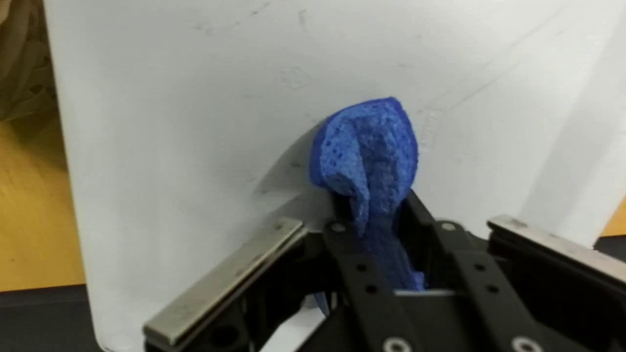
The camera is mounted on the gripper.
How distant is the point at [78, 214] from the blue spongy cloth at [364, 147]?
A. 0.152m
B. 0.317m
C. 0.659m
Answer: A. 0.152m
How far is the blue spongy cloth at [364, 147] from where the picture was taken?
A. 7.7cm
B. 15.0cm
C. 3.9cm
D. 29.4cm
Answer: B. 15.0cm
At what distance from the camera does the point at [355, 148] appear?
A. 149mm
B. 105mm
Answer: A. 149mm
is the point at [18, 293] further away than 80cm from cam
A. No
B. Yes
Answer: A. No
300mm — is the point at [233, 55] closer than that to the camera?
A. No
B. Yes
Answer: B. Yes
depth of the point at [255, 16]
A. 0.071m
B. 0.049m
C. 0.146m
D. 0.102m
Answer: C. 0.146m
